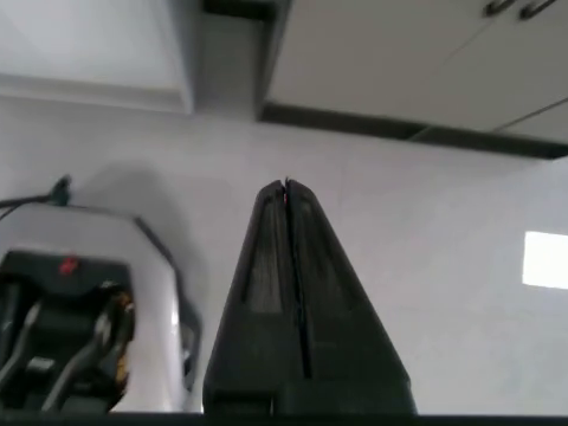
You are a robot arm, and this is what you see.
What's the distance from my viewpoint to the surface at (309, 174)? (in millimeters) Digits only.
1157
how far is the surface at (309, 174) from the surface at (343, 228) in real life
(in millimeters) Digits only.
192
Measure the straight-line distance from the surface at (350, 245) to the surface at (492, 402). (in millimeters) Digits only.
702
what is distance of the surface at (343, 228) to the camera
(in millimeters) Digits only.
1168
